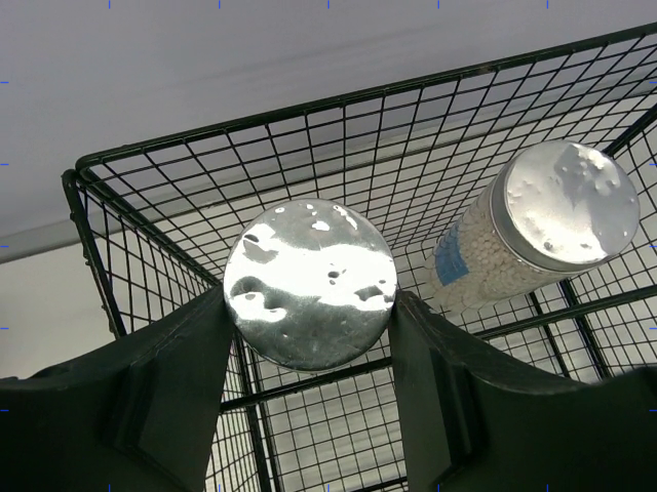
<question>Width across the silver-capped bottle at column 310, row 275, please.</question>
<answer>Approximately 2.2 inches</answer>
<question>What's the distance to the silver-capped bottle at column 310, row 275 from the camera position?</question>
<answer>Approximately 5.1 inches</answer>
